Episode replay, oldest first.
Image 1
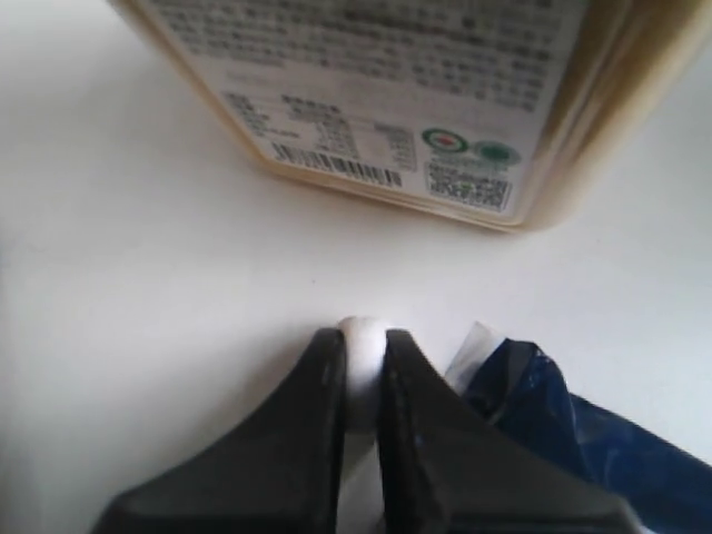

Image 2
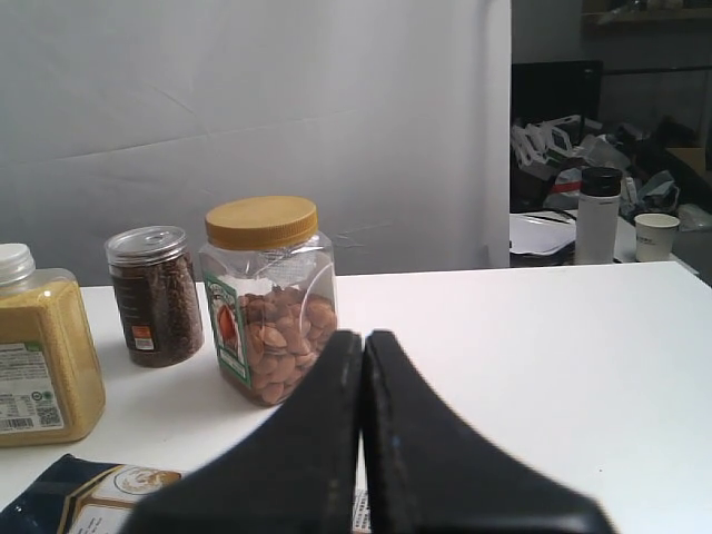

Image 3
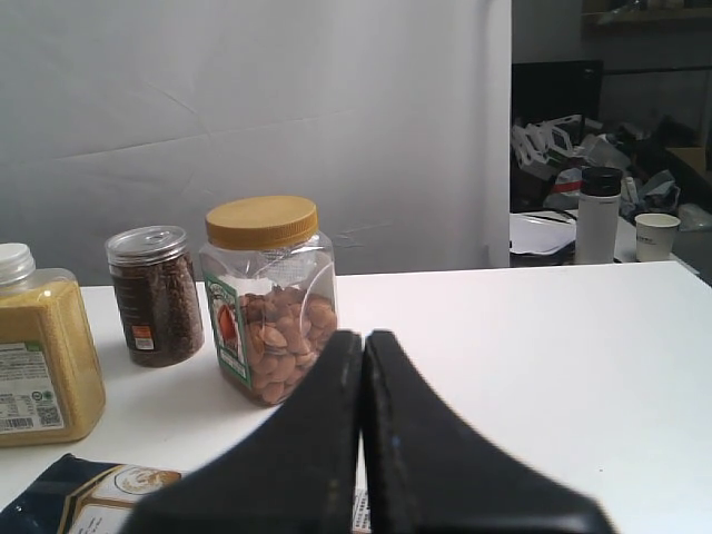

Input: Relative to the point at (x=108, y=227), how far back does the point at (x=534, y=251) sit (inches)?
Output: 12 in
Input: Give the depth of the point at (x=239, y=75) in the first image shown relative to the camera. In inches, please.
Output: 3 in
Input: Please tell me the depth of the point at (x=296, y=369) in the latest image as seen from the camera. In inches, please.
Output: 19 in
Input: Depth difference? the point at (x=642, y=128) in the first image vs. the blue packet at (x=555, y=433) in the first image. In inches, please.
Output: 1 in
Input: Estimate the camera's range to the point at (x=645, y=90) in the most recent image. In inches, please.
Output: 131 in
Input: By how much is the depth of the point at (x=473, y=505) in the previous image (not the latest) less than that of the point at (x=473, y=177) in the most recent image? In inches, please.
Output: 34 in
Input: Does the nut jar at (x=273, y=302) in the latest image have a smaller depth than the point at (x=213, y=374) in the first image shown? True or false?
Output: false
